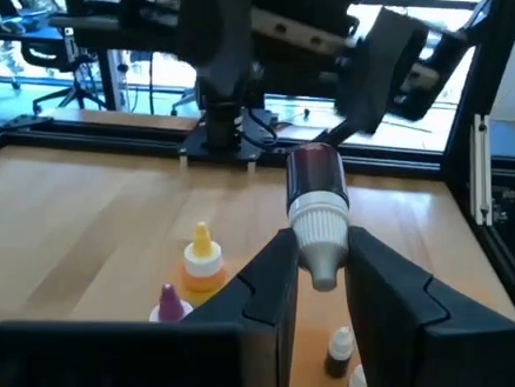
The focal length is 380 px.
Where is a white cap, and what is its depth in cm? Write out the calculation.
Location: (340, 341)
Opposite edges: (340, 327), (340, 360)
Span in the image = 360 - 327 = 33 px
Physical span ≈ 2.4 cm
Distance = focal length * physical span / span in the image = 380 * 2.4 / 33 = 27.6 cm
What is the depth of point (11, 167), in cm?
56.7
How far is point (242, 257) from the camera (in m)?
0.424
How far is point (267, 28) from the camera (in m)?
0.202
